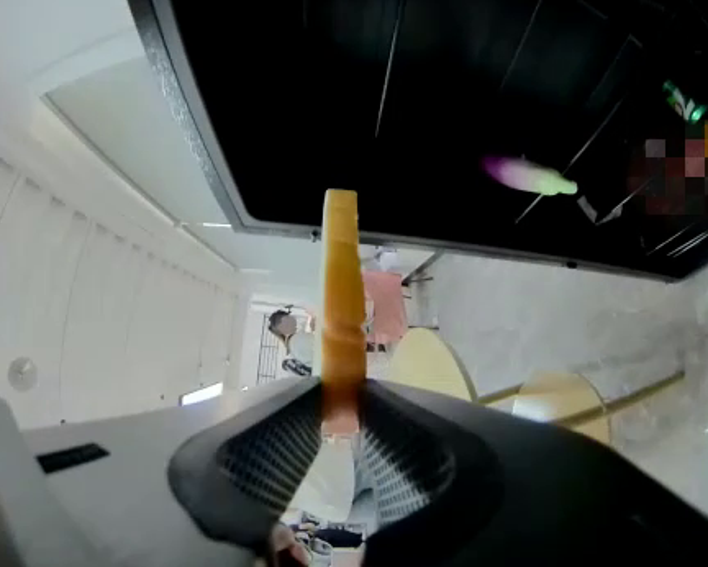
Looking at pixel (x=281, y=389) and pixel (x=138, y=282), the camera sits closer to pixel (x=281, y=389).
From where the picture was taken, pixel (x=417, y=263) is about 2.28 meters away.
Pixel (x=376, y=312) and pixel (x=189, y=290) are 2.51 meters apart.
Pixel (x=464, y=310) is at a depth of 1.66 meters.
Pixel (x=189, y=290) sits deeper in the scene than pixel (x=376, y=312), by 0.84 meters.
